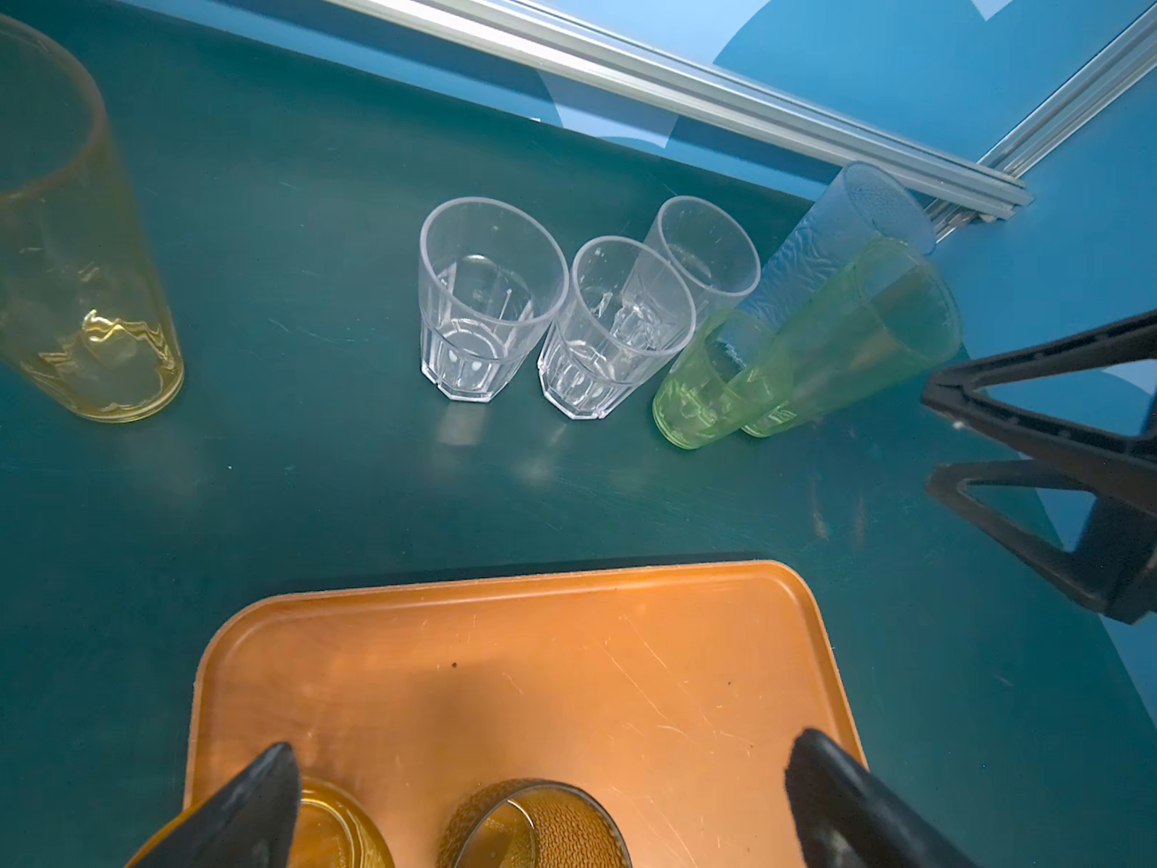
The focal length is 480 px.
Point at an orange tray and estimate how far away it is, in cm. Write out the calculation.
Position in the image: (640, 685)
Edges: (192, 715), (850, 715)
Span in pixels = 850 - 192 = 658 px
Real span ~ 38.0 cm
Distance = focal length * real span / span in pixels = 480 * 38.0 / 658 = 27.7 cm
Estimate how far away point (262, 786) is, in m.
0.080
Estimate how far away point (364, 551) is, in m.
0.269
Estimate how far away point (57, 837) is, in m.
0.191
